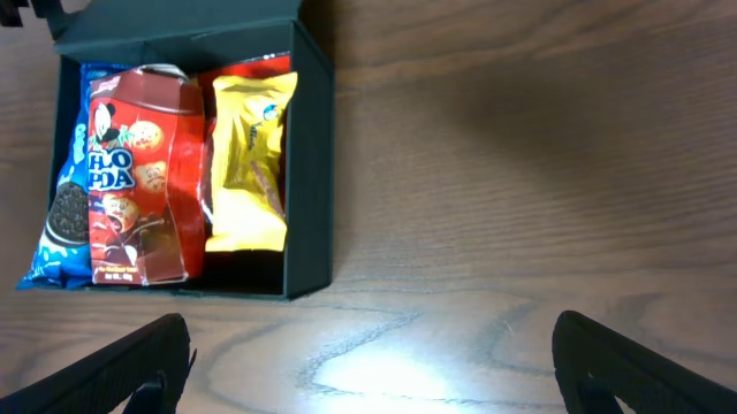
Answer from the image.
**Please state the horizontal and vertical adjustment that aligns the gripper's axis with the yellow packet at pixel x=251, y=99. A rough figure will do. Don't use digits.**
left: seven centimetres; up: four centimetres

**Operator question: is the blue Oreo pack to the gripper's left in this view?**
yes

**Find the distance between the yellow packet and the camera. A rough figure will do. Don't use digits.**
twenty-three centimetres

